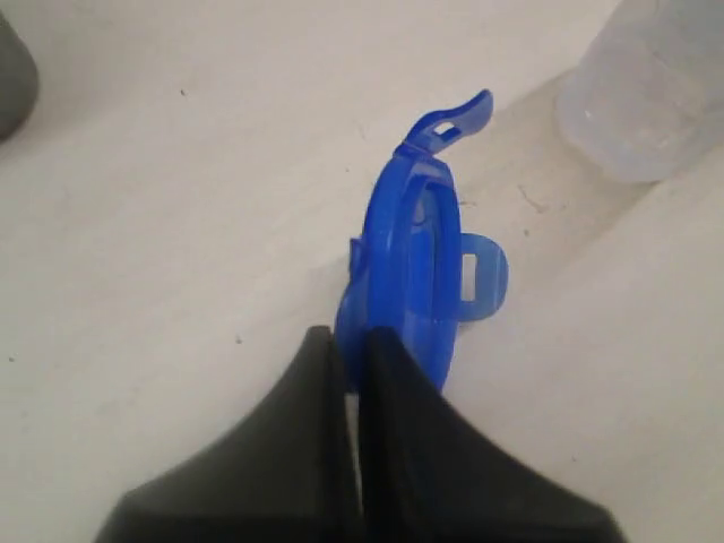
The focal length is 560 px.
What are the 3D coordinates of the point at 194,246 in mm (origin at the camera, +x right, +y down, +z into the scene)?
(-72, 0, 242)

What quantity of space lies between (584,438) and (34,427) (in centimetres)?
21.9

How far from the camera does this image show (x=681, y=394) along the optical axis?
23.3cm

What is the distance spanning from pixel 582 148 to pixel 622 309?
0.248ft

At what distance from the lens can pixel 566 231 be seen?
250 millimetres

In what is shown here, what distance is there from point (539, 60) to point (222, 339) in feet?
0.65

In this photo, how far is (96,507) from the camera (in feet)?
0.70

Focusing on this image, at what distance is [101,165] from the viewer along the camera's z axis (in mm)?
250

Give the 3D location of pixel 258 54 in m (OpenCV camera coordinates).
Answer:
(-0.048, -0.091, 0.267)

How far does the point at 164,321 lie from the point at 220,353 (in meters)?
0.03

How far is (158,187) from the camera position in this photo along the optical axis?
0.814 ft

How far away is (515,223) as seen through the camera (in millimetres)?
250

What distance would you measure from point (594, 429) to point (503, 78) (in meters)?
0.16

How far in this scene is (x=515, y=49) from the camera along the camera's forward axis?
274mm

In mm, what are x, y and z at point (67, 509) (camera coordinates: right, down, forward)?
(-111, 100, 214)

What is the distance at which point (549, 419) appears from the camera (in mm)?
228

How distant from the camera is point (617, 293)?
9.57 inches

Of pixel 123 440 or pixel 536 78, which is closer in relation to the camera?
pixel 123 440

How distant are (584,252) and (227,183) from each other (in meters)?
0.16
